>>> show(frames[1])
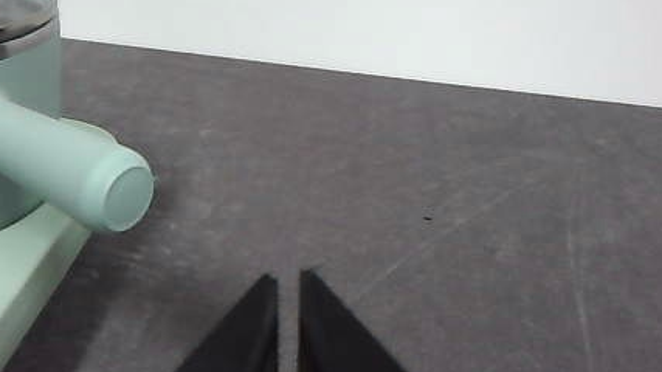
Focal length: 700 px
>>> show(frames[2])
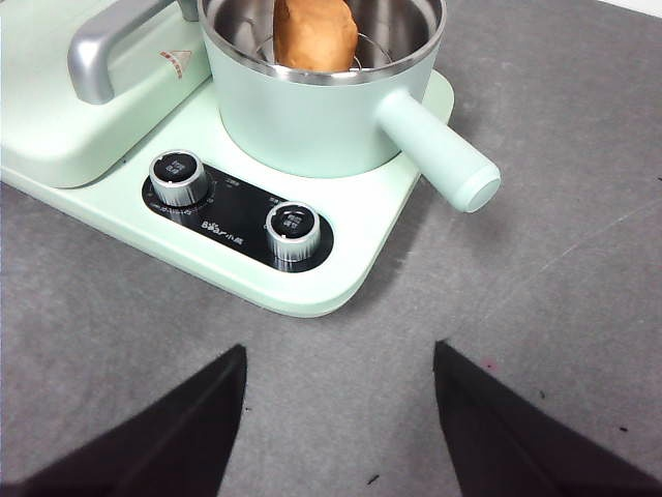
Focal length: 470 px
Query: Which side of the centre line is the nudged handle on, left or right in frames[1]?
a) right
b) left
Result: b
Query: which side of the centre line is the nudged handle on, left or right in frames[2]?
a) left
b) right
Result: b
